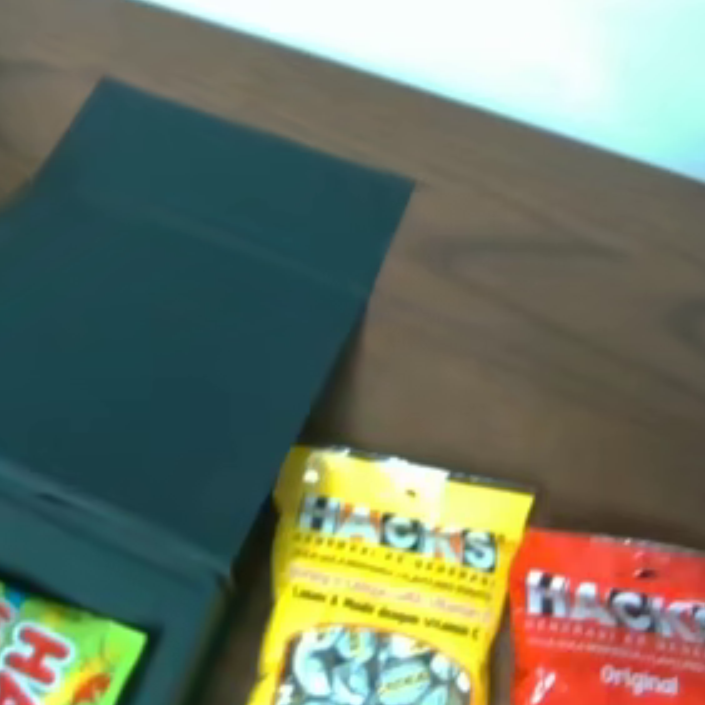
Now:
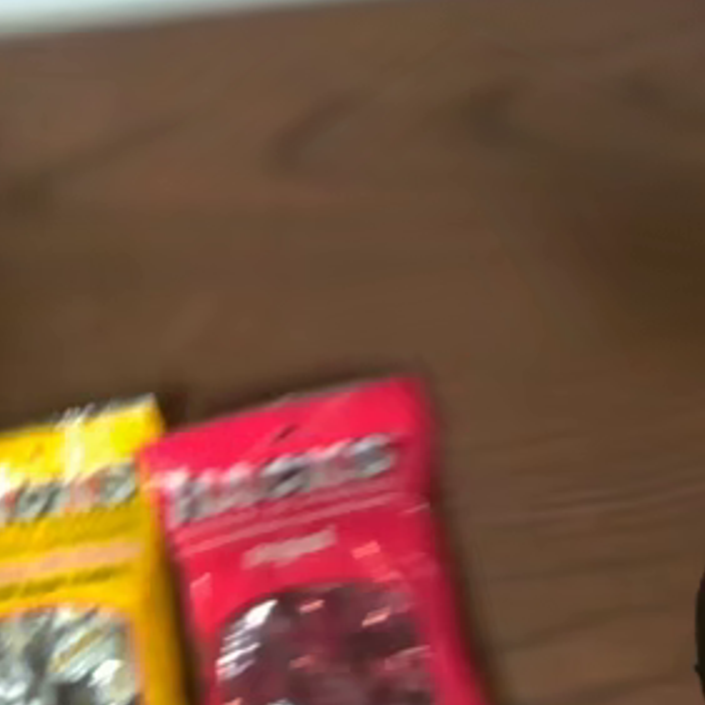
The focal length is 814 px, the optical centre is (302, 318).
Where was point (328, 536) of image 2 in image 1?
[673, 684]
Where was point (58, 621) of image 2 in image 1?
[398, 650]
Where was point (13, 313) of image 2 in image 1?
[402, 351]
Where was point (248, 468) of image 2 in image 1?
[606, 591]
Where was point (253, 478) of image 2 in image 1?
[608, 601]
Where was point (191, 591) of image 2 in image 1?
[529, 677]
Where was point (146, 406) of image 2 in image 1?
[528, 496]
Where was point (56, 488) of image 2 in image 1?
[424, 530]
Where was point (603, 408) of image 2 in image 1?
out of view
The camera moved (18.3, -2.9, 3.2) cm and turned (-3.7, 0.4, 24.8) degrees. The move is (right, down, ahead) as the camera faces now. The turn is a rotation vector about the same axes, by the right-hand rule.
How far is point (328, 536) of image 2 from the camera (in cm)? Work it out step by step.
Match in image 1: (673, 684)
Lens distortion: small
Without the rotation = (673, 684) rotated by (3.7, -0.4, -24.8) degrees = (765, 441)
Disparity in x = 765 − 328 = 437 px
Pixels from centre = 765 − 302 = 463 px
Depth = (focal length × move right − pixels from centre × move ahead) ÷ disparity = (814 × 18.3 − 463 × 3.2) ÷ 437 = (14896.2 − 1481.6) ÷ 437 = 13414.6 ÷ 437 = 30.7 cm
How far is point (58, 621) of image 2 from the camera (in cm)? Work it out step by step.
Match in image 1: (398, 650)
Lens distortion: small
Without the rotation = (398, 650) rotated by (3.7, -0.4, -24.8) degrees = (507, 524)
Disparity in x = 507 − 58 = 449 px
Pixels from centre = 507 − 302 = 205 px
Depth = (focal length × move right − pixels from centre × move ahead) ÷ disparity = (814 × 18.3 − 205 × 3.2) ÷ 449 = (14896.2 − 656) ÷ 449 = 14240.2 ÷ 449 = 31.7 cm
